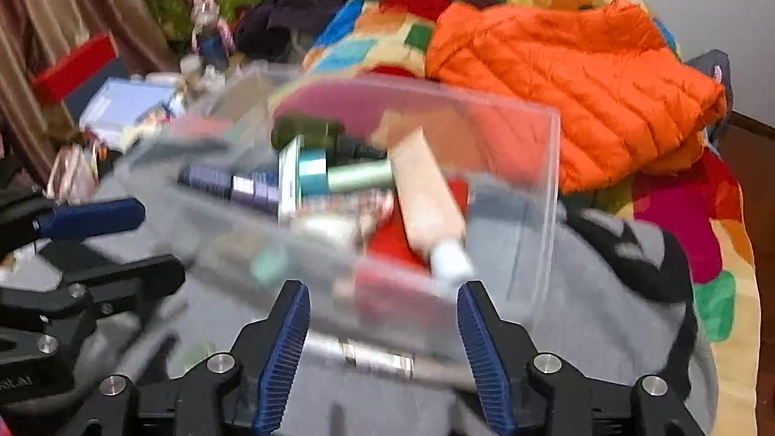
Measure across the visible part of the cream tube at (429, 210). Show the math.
Actual size ~ 3.2 cm
Edge pixels: (403, 223), (454, 199)
Size in the image = sqrt((454 - 403)**2 + (223 - 199)**2) = 56 px
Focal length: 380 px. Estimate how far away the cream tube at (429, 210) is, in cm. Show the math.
Distance = focal length * actual size / size in the image = 380 * 3.2 / 56 = 21.7 cm
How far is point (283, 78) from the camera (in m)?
0.299
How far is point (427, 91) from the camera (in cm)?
25.7
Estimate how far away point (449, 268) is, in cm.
18.1
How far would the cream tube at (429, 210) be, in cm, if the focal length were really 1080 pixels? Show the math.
Distance = focal length * actual size / size in the image = 1080 * 3.2 / 56 = 61.7 cm
